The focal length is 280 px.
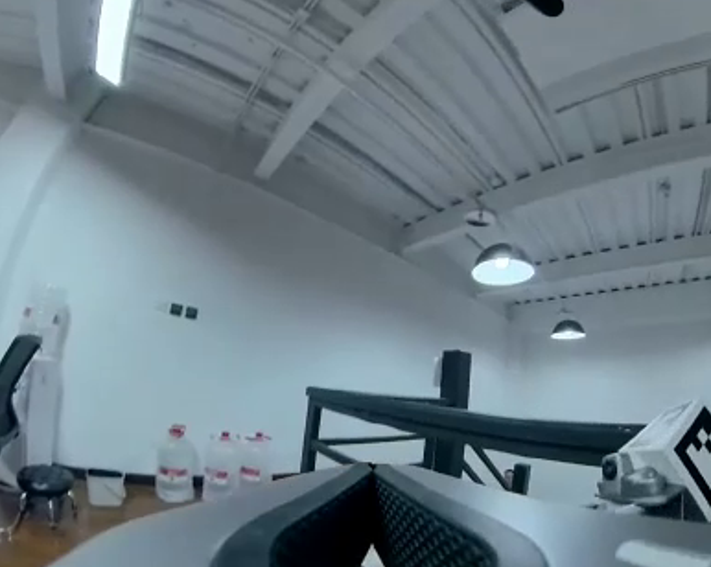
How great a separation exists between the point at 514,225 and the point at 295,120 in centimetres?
227.3

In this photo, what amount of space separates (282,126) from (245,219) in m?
0.76

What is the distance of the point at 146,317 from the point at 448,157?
253.0 centimetres

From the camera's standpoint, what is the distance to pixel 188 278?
5.980 feet

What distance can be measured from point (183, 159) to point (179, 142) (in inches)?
6.01

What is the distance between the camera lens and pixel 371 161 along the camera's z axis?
2.36 m

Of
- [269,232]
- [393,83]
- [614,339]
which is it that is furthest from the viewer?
[614,339]

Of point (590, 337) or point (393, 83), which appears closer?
point (393, 83)

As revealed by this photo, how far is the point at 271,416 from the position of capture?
1.87m

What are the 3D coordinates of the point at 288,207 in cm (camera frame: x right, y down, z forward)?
(-57.6, -66.7, 239.7)

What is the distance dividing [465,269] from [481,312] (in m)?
0.65

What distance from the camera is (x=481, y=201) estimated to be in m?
2.41

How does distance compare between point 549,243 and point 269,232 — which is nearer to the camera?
point 269,232

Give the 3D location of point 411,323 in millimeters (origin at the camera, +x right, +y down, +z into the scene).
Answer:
(590, 407, 2856)

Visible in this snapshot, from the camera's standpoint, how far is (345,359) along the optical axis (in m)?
2.32

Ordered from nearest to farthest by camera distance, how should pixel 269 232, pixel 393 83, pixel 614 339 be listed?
1. pixel 393 83
2. pixel 269 232
3. pixel 614 339

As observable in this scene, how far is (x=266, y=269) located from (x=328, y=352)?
842 millimetres

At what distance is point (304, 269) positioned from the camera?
2338 millimetres

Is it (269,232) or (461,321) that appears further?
(461,321)

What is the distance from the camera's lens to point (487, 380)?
3.42 meters

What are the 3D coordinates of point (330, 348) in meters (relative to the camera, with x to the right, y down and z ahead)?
(-0.212, 0.543, 2.276)

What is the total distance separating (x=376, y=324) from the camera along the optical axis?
2603mm

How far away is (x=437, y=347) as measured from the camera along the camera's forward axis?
9.850 feet
